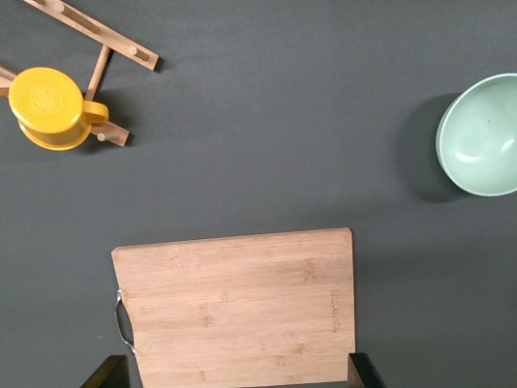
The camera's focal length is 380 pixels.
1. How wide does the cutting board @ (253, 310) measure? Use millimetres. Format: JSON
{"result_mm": 327}
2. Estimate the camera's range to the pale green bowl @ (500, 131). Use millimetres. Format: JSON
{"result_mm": 459}
